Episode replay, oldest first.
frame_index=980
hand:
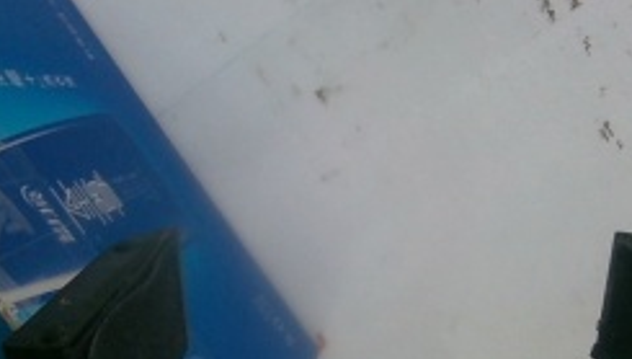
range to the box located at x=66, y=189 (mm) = 189
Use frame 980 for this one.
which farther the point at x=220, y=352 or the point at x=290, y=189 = point at x=290, y=189
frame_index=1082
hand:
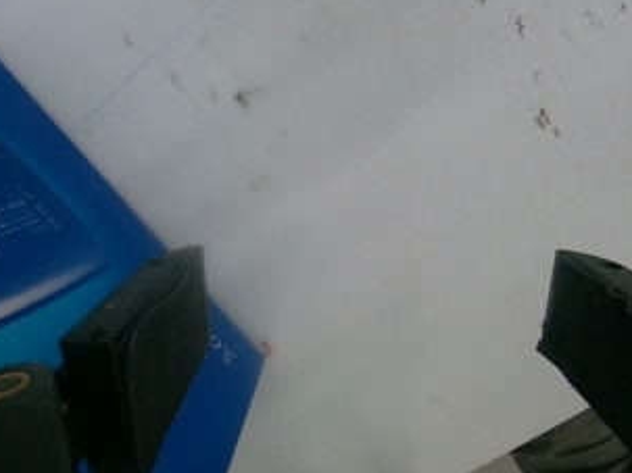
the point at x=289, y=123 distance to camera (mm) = 220
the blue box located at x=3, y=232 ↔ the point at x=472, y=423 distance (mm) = 255
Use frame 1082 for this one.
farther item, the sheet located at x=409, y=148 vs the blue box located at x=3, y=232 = sheet
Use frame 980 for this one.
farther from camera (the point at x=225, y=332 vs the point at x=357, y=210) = point at x=357, y=210
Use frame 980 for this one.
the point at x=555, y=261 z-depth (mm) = 290
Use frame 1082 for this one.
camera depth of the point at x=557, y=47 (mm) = 205
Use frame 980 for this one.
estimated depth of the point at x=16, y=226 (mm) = 158
